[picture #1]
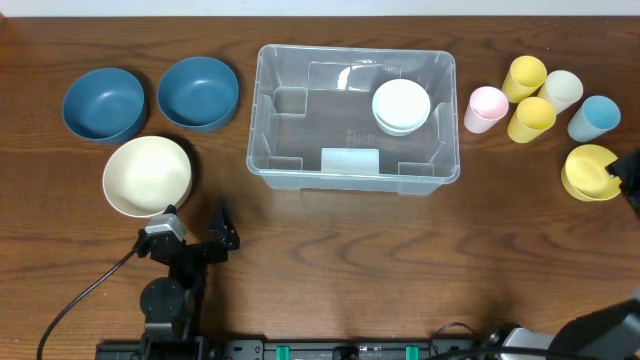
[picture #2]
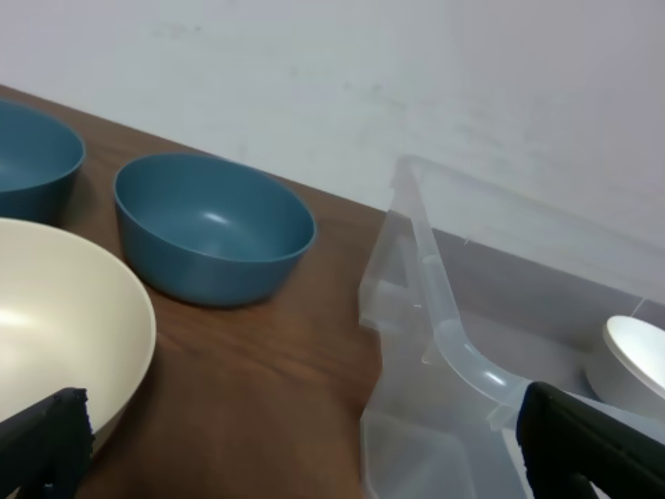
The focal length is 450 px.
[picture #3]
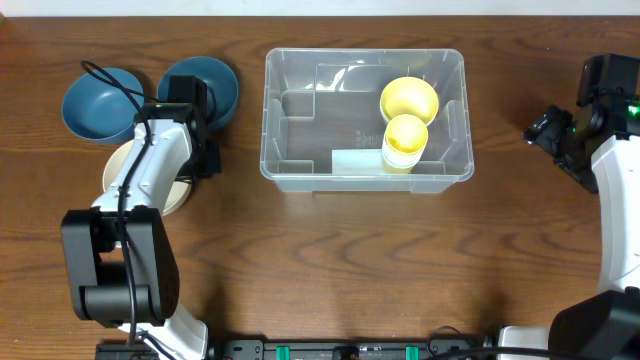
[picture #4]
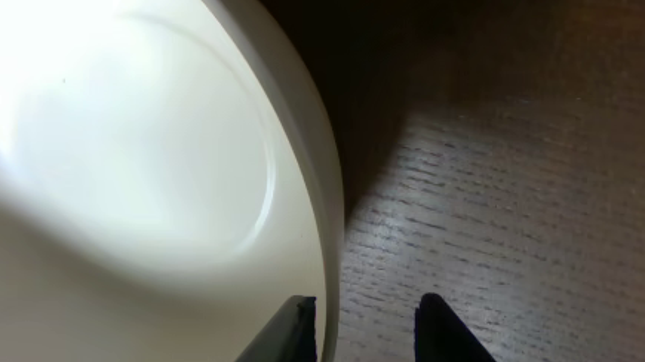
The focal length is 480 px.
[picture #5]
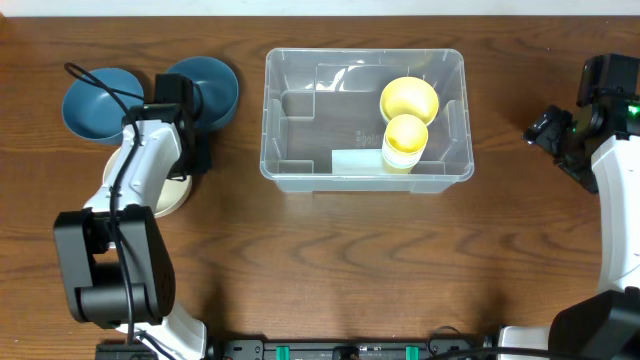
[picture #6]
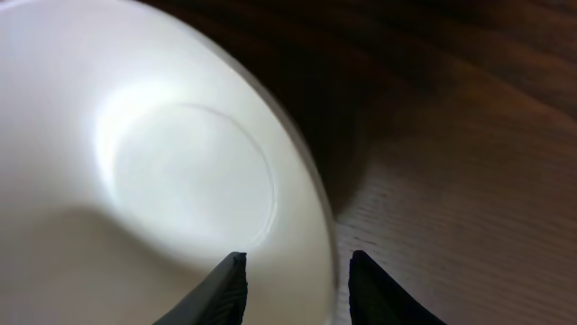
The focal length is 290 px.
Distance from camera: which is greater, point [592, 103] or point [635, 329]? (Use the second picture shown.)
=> point [592, 103]
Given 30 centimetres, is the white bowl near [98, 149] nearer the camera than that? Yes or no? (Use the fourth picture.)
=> yes
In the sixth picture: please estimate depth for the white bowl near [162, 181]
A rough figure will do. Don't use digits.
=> seventeen centimetres
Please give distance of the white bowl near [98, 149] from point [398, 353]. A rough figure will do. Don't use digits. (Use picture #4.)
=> thirteen centimetres
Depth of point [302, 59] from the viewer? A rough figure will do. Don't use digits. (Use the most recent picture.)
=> fourteen centimetres
